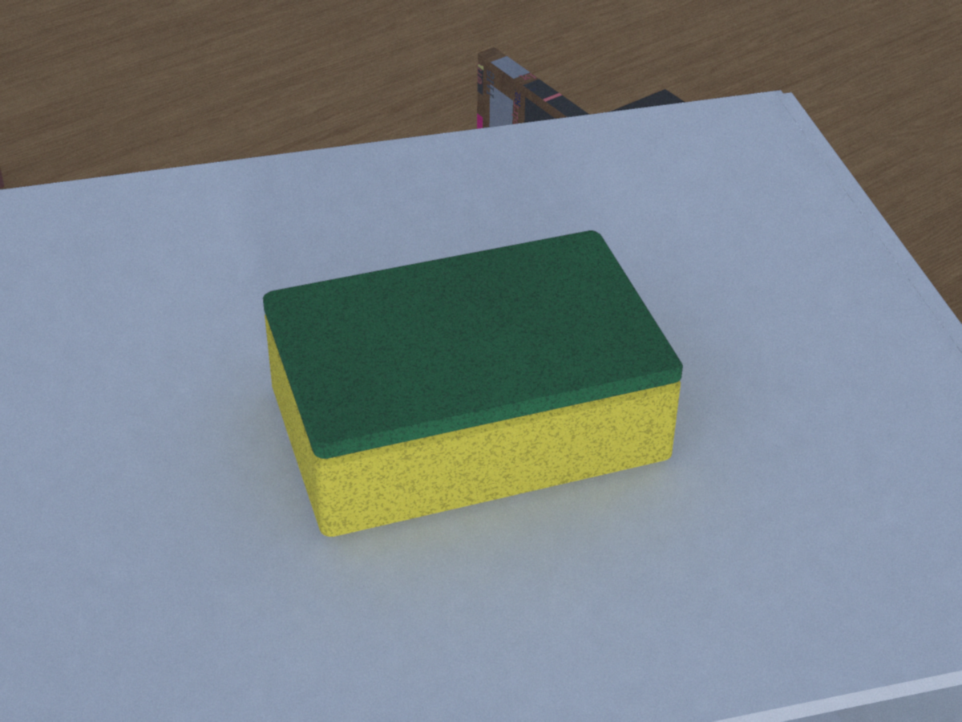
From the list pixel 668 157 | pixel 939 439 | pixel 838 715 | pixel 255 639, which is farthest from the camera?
pixel 838 715

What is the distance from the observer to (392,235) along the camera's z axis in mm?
583

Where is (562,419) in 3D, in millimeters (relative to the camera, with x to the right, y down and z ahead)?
(24, 17, 466)

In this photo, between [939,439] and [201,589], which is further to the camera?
[939,439]

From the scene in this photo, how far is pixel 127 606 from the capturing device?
45.0cm

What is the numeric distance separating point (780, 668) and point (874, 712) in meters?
0.24

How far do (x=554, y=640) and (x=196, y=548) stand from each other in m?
0.11

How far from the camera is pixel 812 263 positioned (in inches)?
22.53

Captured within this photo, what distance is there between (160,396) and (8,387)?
51mm

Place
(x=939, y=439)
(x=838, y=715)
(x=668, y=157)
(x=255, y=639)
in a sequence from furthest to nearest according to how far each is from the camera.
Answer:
(x=838, y=715)
(x=668, y=157)
(x=939, y=439)
(x=255, y=639)

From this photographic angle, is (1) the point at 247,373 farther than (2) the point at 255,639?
Yes

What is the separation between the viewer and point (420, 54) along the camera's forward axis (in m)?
3.74

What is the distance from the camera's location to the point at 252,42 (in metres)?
3.78

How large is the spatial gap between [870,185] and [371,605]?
10.035 ft

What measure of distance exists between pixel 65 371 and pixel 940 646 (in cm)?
29.0

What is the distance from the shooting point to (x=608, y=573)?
0.46 meters

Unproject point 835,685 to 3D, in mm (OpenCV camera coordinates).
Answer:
(97, 89, 431)

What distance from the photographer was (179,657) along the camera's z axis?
0.44m

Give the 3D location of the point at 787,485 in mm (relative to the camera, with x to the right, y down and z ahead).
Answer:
(95, 39, 488)

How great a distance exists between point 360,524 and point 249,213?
0.17m

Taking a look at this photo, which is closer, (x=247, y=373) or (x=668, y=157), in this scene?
(x=247, y=373)

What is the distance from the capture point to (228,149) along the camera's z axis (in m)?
3.43

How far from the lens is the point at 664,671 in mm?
434
